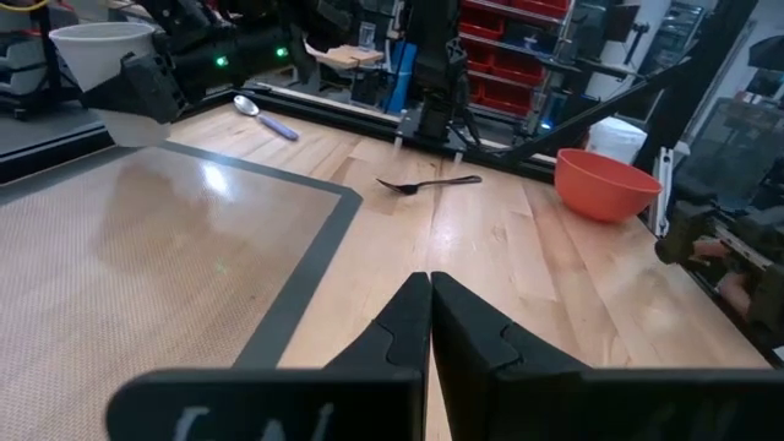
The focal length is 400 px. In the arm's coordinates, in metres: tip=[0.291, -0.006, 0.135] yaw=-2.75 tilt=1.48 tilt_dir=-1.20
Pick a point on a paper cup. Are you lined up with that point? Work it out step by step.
Paper cup: at (96, 43)
Going straight down, the gripper lands: below the image
Error right in the image ~ -0.281 m
Error up in the image ~ 0.287 m
Image right, in the arm's axes = (cos(yaw), sin(yaw)) = (cos(-2.75), sin(-2.75)) = (-0.924, -0.382)
Image up, in the arm's axes = (-sin(yaw), cos(yaw)) = (0.382, -0.924)
Move = error right * image right + error up * image up = -0.281 * (-0.924, -0.382) + 0.287 * (0.382, -0.924) = (0.369, -0.158) m
New position = tip + move = (0.291, -0.006) + (0.369, -0.158) = (0.660, -0.164) m
Length of the move = sqrt(0.369**2 + (-0.158)**2) = 0.401 m
Lined up (within 0.02 m)? 0.401 >= 0.02, so no
